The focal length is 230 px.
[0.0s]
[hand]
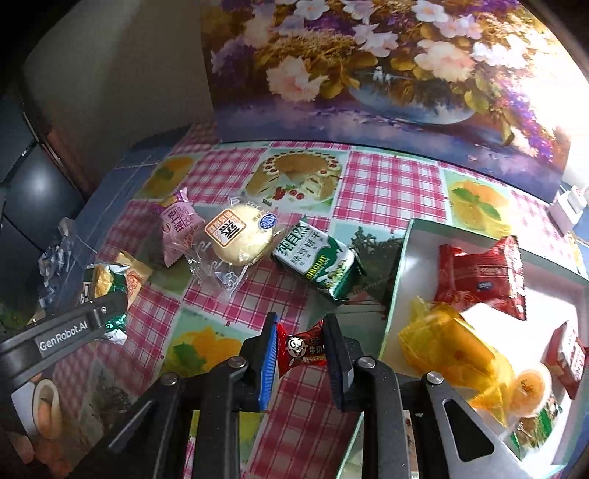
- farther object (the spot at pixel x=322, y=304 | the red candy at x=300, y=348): The spot at pixel x=322, y=304.
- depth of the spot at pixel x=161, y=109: 42.6 centimeters.
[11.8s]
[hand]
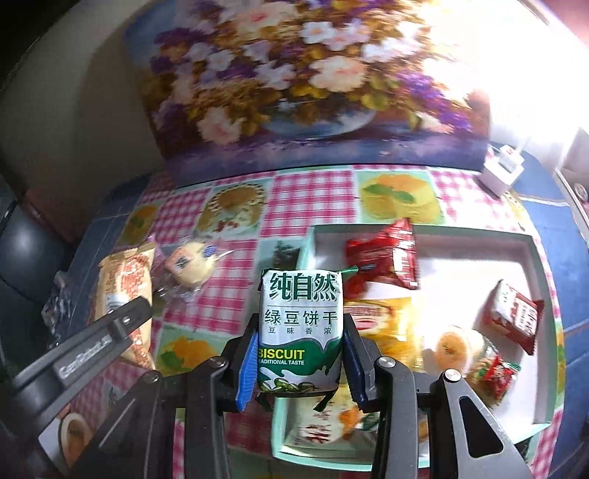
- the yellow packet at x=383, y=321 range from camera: 15.9 centimeters.
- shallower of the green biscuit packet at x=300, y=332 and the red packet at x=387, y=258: The green biscuit packet.
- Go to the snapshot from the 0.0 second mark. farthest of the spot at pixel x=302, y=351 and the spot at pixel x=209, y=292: The spot at pixel x=209, y=292.
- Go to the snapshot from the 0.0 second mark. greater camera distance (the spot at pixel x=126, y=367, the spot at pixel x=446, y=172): The spot at pixel x=446, y=172.
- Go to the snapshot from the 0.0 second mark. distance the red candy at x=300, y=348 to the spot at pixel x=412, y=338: 7.3 centimeters.
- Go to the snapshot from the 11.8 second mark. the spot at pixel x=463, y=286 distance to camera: 19.4 centimeters.
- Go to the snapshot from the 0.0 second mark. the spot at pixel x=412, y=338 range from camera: 12.3 centimeters.
